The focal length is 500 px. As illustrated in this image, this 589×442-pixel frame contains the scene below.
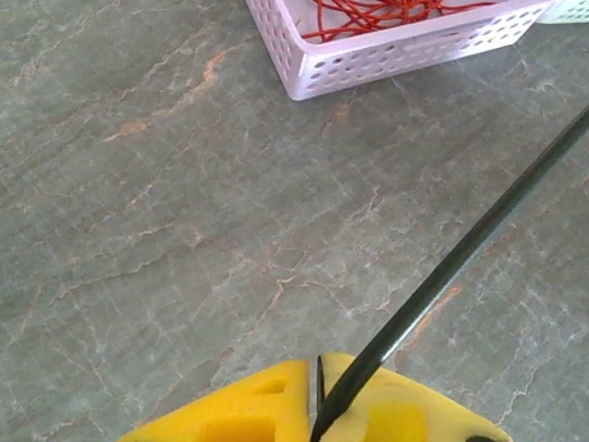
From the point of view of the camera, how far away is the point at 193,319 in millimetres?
340

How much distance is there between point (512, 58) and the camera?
457 millimetres

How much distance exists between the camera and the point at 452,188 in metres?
0.402

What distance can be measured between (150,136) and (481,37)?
0.947 ft

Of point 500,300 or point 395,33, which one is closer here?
point 395,33

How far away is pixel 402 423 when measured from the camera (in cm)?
7.3

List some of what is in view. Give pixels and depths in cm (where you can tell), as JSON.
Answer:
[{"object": "grey marbled table", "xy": [105, 209], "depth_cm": 35.5}, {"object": "taut black cable", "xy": [512, 196]}]

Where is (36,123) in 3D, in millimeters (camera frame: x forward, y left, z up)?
(369, 189, 72)

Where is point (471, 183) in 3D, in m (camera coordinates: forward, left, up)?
(0.406, -0.147, 0.032)

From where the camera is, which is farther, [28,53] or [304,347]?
[28,53]

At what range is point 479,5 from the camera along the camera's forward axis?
1.483ft

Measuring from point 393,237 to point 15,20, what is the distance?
0.342 metres

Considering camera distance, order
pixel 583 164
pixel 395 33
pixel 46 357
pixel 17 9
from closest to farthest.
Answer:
pixel 46 357 → pixel 395 33 → pixel 17 9 → pixel 583 164

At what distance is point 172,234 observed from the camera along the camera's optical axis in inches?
14.04

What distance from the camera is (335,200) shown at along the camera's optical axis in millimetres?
383

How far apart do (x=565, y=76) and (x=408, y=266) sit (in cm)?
26.0

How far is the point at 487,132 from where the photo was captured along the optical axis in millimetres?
425

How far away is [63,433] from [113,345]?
56 millimetres
